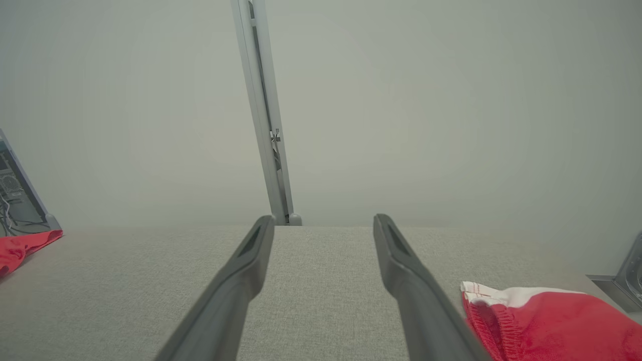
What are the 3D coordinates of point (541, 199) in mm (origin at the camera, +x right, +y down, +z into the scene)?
(557, 44, 600)

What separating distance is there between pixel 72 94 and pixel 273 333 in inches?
35.64

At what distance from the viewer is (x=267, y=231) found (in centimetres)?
9.4

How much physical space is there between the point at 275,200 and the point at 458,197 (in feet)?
1.66

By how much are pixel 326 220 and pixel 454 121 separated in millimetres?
430

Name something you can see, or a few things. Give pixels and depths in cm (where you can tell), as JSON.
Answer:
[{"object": "shorts", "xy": [546, 320], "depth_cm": 20.7}, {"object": "garment", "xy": [23, 245]}]

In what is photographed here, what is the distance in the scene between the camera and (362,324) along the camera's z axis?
0.25 m

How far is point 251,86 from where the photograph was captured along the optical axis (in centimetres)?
61.9

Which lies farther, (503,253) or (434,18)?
(434,18)

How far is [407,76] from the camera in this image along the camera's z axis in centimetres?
55.3

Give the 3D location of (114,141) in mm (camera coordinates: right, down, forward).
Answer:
(-621, -123, 736)

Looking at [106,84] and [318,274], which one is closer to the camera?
[318,274]

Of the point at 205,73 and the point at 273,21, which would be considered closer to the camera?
the point at 273,21

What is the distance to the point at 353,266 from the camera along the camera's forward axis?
0.33m

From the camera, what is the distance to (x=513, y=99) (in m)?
0.53

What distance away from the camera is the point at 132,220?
0.86m

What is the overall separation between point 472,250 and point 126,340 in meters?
0.44

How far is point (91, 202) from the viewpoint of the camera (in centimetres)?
85.3
